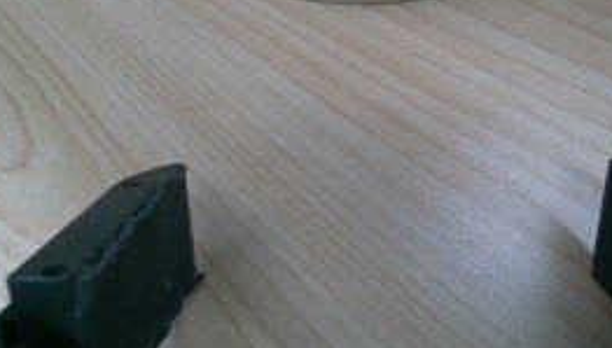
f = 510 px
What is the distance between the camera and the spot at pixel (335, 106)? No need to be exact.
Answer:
12 centimetres
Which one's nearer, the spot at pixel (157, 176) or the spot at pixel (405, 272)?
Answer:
the spot at pixel (157, 176)
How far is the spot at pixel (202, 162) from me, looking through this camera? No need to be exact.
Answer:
12 centimetres
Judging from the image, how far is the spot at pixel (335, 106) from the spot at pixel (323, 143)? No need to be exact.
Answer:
1 centimetre
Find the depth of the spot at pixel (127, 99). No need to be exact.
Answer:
13 centimetres
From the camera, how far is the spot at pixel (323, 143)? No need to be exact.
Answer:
12 centimetres
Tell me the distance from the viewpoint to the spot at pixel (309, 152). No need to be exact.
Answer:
11 centimetres
